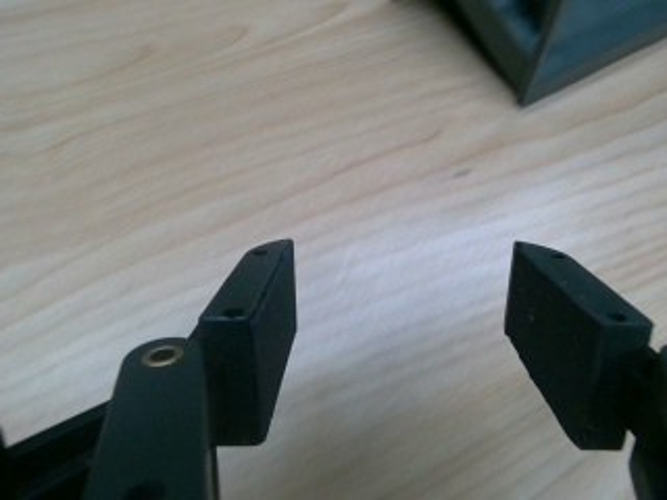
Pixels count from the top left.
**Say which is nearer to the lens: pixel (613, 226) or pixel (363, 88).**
Pixel (613, 226)

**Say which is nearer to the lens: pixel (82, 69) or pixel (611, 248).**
Pixel (611, 248)

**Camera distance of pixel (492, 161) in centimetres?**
16.7 centimeters

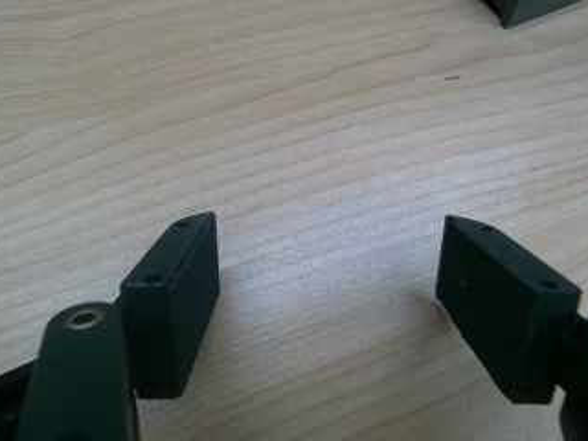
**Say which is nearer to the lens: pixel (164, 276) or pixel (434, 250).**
Pixel (164, 276)

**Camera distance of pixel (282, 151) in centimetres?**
13.5 centimeters

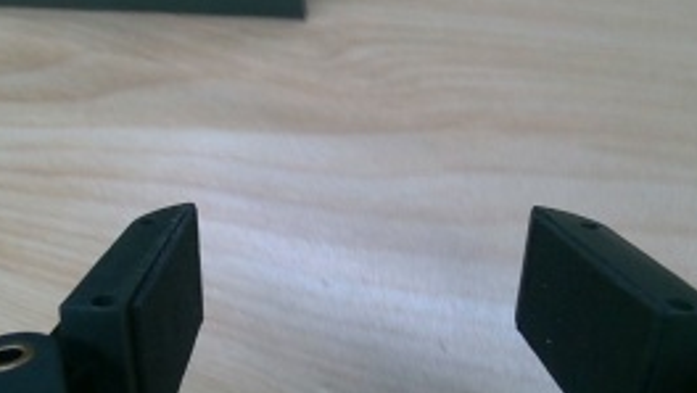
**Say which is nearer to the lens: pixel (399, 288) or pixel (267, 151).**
Pixel (399, 288)

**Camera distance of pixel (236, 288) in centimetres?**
15.0 centimeters

